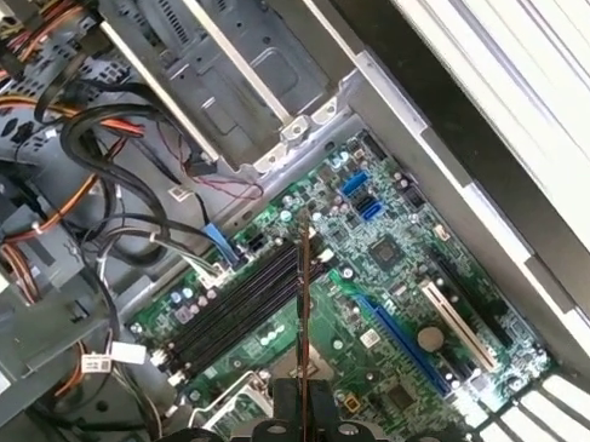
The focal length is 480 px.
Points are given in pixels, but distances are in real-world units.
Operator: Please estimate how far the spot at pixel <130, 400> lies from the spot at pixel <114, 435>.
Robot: 35 mm
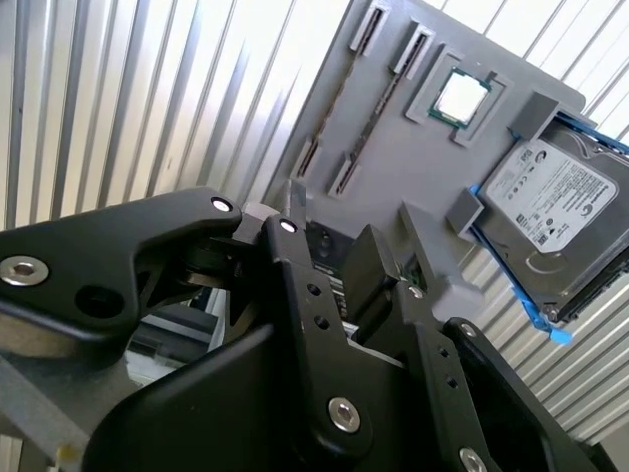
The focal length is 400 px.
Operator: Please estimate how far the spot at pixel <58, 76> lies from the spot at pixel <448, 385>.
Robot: 371 mm
